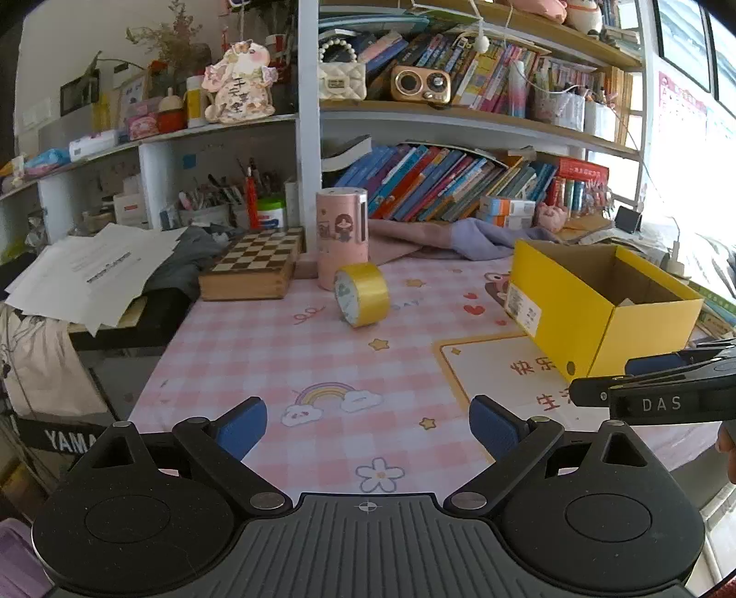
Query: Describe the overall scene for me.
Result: A desk with a pink checked cover holds a roll of yellow tape, a pink cylinder with cartoon figures, a checkerboard-topped wooden box and an open yellow box. Shelves behind it are packed with books, stationery and ornaments. Black gripper fingers with blue pads are in the foreground, and another device marked DAS comes in from the right.
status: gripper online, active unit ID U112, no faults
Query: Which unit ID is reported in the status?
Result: U112
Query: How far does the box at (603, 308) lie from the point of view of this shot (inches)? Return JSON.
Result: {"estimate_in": 12}
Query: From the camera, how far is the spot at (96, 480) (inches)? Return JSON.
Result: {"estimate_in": 2}
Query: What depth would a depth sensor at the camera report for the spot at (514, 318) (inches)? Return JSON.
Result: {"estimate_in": 19}
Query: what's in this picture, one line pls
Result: A gripper's view of a cluttered desk with a pink checked cover, with full bookshelves behind it.
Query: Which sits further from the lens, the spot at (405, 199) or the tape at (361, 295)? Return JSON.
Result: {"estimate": "spot at (405, 199)"}
